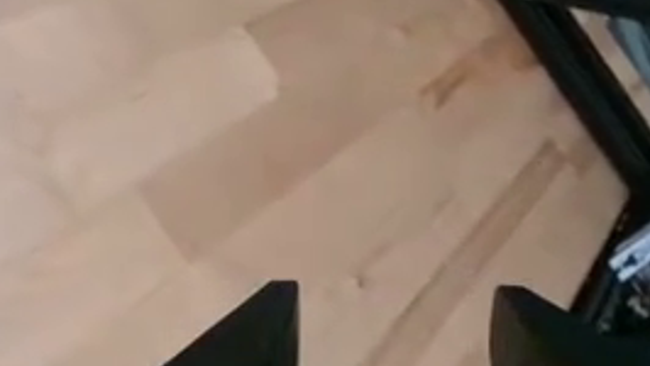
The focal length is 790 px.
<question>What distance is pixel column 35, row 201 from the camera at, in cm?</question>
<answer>Estimated at 33.2 centimetres.</answer>
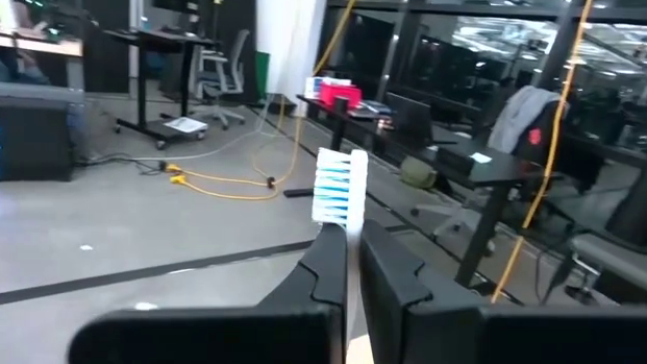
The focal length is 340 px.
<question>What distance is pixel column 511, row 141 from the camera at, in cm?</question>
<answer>Estimated at 232.5 centimetres.</answer>
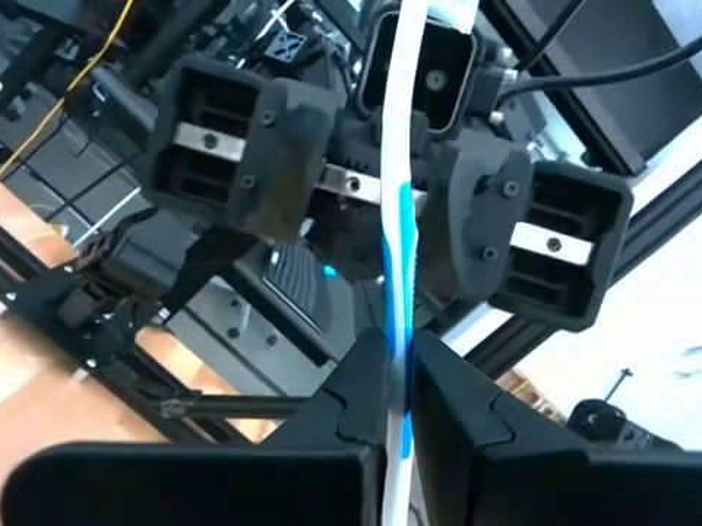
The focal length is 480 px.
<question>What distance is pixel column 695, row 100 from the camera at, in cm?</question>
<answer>Estimated at 309.6 centimetres.</answer>
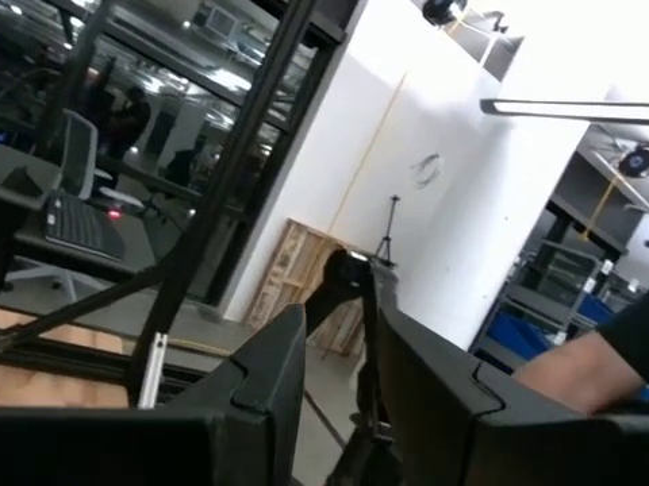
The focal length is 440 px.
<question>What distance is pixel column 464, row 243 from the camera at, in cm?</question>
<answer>Estimated at 337.8 centimetres.</answer>
